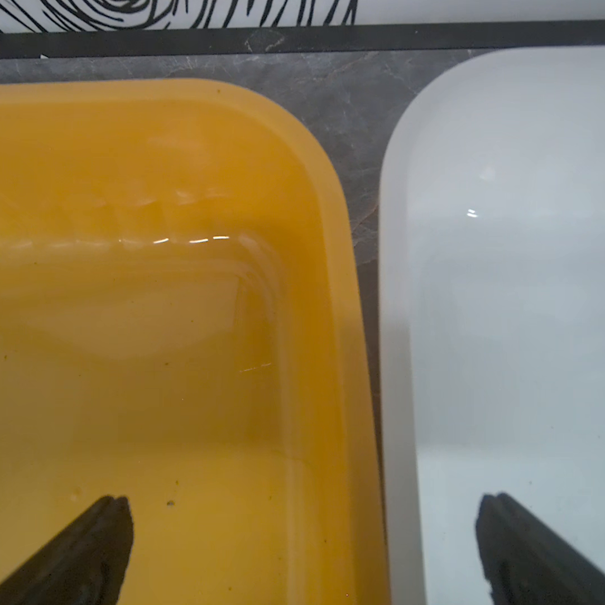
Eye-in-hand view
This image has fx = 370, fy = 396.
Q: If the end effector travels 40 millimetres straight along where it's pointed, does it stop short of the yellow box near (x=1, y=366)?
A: Yes
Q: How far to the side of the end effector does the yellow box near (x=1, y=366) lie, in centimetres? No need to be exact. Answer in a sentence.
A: The arm's lateral step to align the jaws with the yellow box near (x=1, y=366) is 13 centimetres left.
